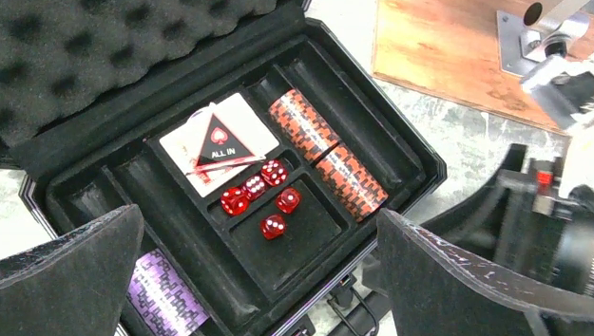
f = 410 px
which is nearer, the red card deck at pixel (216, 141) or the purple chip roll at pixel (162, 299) The purple chip roll.
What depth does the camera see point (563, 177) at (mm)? 220mm.
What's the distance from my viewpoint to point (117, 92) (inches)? 13.1in.
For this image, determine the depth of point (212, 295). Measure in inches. 13.3in.
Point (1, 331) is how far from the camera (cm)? 7.1cm.
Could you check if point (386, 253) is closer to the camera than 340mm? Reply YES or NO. YES.
